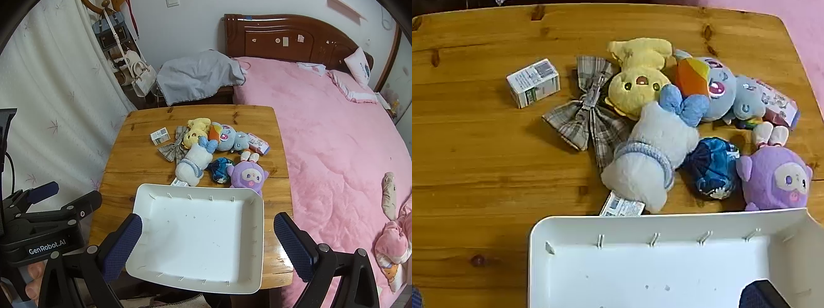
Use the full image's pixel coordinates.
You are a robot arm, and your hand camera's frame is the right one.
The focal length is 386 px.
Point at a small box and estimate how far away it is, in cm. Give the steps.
Position in the image: (533, 83)
Edges: (511, 94), (557, 72)
Size in the image = sqrt((557 - 511)^2 + (94 - 72)^2) = 51 px
Actual size: about 5.9 cm
Distance from the camera = focal length * actual size / size in the image = 386 * 5.9 / 51 = 44.7 cm
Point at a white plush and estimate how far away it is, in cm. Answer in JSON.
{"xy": [647, 163], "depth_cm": 36.1}
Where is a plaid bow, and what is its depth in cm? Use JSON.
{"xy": [586, 109], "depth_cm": 41.9}
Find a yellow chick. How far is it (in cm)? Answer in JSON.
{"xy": [638, 78], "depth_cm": 40.8}
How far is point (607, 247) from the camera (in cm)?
37.8
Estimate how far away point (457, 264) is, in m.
0.372
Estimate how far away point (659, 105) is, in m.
0.389
